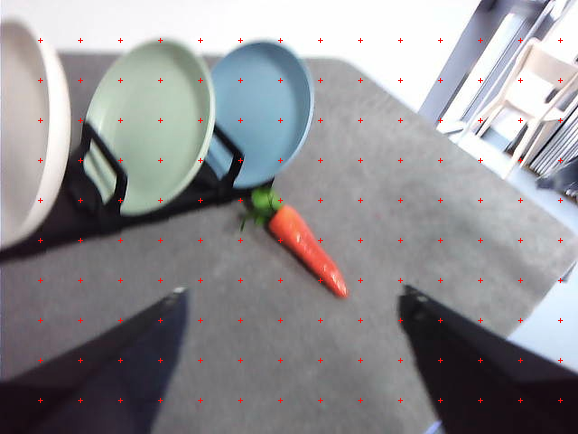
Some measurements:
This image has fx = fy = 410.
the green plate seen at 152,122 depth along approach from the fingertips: 39 cm
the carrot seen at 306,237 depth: 53 cm
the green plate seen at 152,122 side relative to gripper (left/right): left
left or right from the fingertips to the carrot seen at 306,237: right
